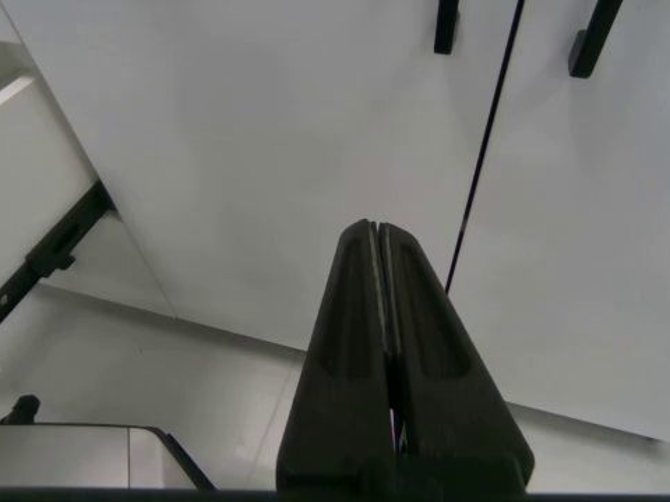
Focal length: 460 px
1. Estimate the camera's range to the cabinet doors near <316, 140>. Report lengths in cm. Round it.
39
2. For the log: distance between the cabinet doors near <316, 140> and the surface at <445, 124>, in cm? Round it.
11
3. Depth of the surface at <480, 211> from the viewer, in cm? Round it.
38
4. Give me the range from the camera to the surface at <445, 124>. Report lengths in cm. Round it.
33
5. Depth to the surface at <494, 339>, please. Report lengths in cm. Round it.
52
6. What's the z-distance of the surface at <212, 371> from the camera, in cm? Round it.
77
